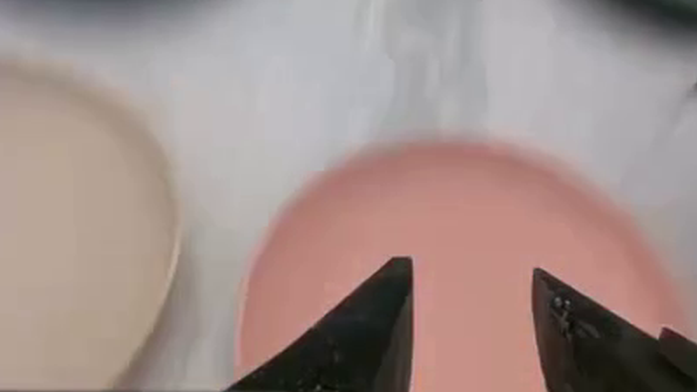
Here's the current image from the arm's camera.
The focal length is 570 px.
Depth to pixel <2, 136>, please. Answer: Pixel <2, 136> sits about 28.6 cm away.
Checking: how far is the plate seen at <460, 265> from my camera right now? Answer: Estimated at 26.6 cm.
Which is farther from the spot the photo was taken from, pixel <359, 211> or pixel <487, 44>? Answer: Farther: pixel <487, 44>
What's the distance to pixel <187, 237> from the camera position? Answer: Estimated at 26.5 cm.
